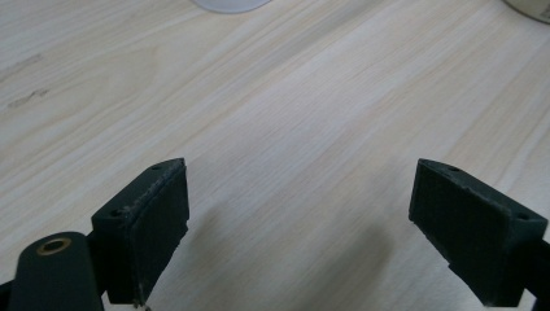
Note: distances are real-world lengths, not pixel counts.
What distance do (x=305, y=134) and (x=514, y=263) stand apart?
0.09m

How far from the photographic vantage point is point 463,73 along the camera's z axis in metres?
0.15

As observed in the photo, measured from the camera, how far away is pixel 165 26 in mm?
166

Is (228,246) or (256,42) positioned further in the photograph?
(256,42)

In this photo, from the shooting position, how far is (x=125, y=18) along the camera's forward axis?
0.554ft

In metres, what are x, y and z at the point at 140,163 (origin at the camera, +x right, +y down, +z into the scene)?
(-0.060, 0.004, 0.126)

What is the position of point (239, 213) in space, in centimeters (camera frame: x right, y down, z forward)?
(-1.5, 2.4, 11.6)

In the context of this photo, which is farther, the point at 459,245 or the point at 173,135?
the point at 173,135

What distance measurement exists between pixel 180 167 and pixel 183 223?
1.7 centimetres

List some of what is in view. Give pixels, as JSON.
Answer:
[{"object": "tin", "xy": [528, 8]}]

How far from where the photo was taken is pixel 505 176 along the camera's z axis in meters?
0.12

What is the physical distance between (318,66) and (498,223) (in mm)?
113

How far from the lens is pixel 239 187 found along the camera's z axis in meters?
0.12

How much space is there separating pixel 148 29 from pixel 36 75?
0.06 metres

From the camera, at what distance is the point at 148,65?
0.15 metres

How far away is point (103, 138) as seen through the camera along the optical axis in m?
0.13

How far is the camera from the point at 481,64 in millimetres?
155
